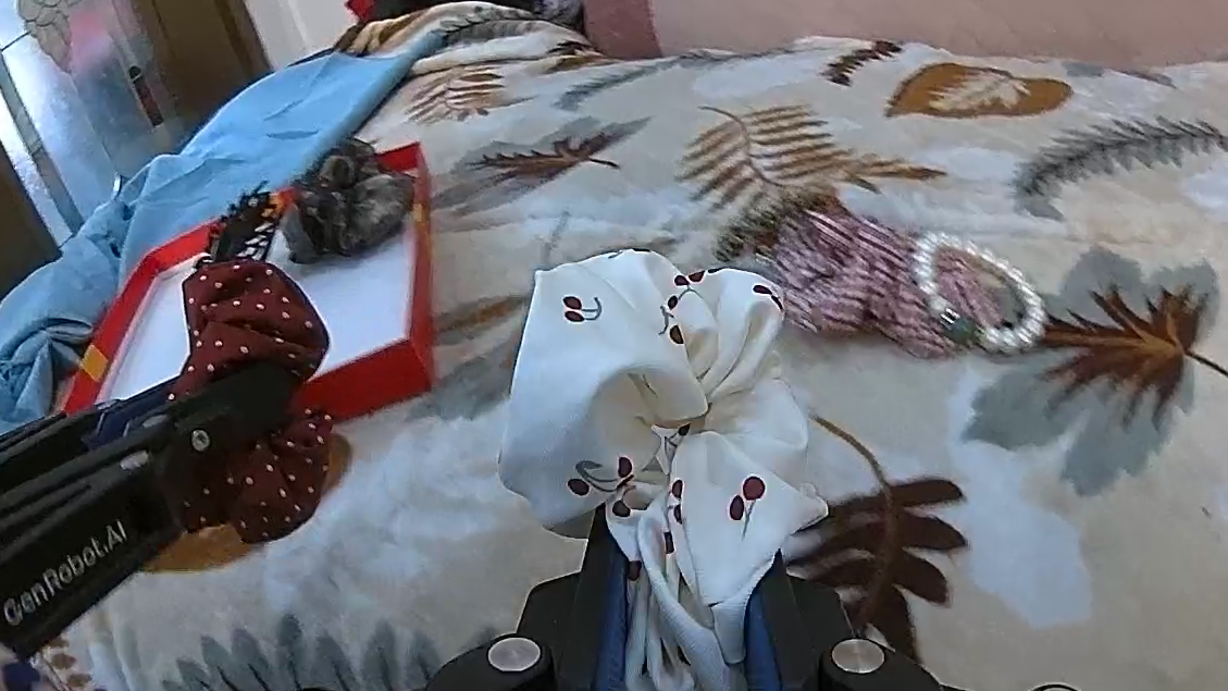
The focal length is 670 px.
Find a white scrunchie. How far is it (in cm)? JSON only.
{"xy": [653, 405], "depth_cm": 10.7}
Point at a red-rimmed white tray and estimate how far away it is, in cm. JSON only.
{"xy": [374, 301], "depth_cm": 34.4}
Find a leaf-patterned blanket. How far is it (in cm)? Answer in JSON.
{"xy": [1185, 513], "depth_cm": 17.5}
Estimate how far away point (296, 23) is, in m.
1.138
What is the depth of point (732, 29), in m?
0.610
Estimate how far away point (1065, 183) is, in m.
0.328
